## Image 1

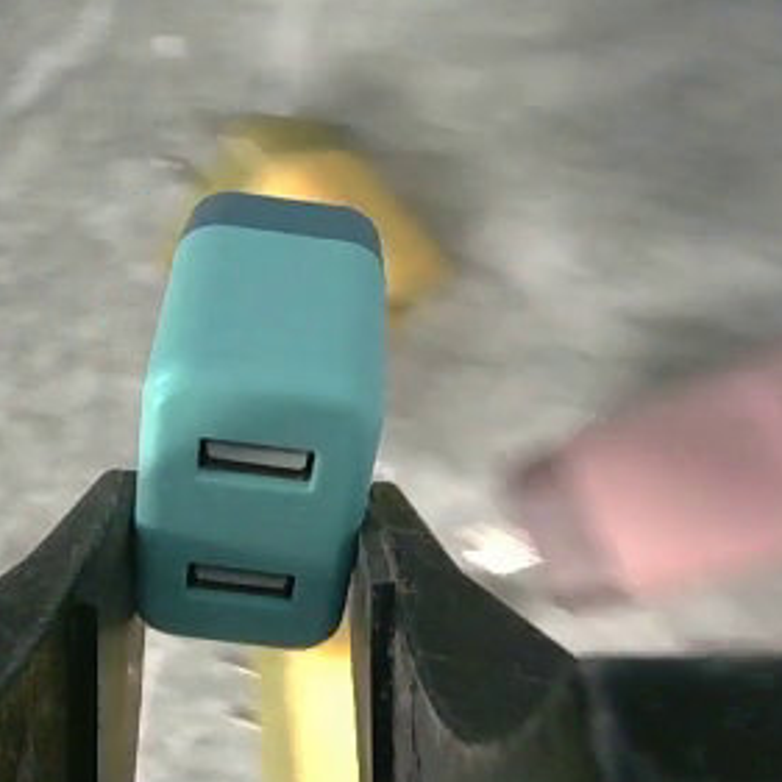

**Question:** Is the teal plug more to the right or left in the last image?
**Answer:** left

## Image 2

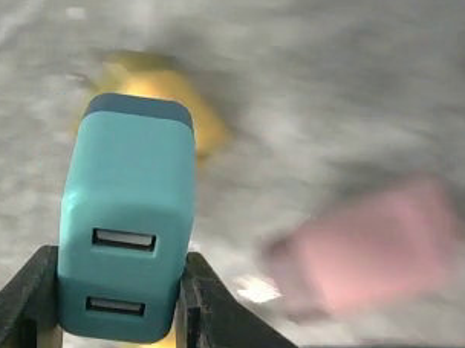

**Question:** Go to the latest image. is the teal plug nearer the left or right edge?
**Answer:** left

